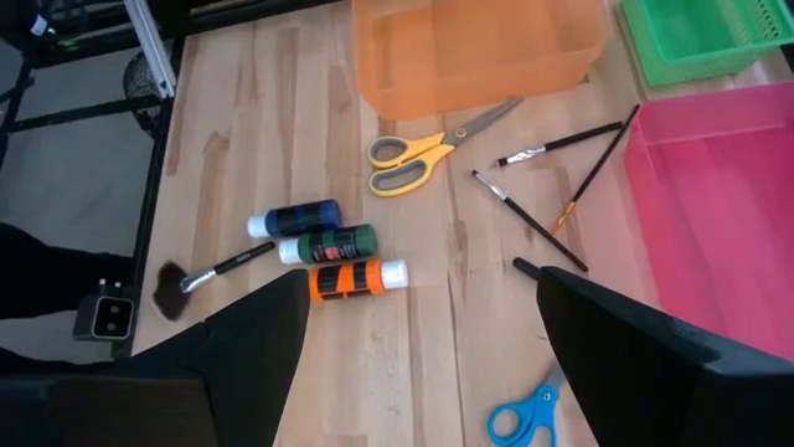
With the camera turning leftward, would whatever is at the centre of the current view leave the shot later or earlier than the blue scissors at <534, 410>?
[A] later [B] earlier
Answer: [A] later
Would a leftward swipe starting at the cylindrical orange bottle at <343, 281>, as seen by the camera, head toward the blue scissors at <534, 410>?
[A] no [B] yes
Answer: [A] no
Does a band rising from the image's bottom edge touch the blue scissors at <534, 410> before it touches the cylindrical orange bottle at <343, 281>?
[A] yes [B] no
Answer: [A] yes
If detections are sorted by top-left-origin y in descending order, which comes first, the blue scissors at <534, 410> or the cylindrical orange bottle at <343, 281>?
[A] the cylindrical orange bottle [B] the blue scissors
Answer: [B] the blue scissors
